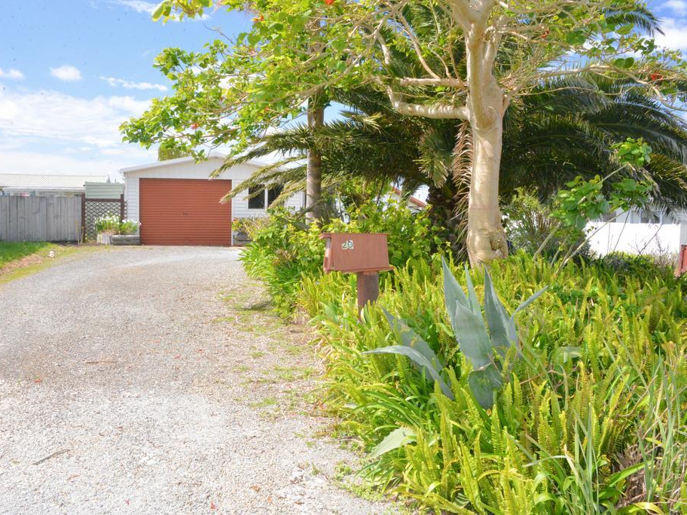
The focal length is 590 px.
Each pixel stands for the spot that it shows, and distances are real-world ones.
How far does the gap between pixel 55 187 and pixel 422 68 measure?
30.4 meters

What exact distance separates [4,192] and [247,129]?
3033cm

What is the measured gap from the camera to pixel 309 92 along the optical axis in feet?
24.6

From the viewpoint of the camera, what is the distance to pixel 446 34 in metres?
9.41

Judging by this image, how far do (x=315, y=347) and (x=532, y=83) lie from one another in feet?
18.5

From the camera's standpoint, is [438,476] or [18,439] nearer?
[438,476]

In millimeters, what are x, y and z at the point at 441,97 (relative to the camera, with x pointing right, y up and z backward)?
(1555, 2535, -9426)

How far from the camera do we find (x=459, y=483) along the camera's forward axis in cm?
312

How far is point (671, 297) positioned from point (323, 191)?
295 inches

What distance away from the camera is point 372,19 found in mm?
7387

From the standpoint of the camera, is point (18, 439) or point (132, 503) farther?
point (18, 439)

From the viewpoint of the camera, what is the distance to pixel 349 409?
4432 mm

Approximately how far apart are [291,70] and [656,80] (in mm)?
4423

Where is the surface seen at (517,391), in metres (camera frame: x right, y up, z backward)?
(0.93, -0.72, -3.20)

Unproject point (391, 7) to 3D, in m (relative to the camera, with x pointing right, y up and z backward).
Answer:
(0.57, 2.96, -7.04)

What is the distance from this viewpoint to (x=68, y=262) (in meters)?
14.1

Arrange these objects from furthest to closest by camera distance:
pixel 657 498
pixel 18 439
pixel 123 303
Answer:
pixel 123 303 > pixel 18 439 > pixel 657 498

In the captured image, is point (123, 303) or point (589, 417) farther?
point (123, 303)

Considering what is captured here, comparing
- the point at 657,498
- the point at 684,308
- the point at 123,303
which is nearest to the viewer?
the point at 657,498

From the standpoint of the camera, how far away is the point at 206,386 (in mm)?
5481

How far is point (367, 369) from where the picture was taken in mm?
4619

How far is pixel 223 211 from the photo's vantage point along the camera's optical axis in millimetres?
25018

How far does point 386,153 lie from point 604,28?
4.90 m
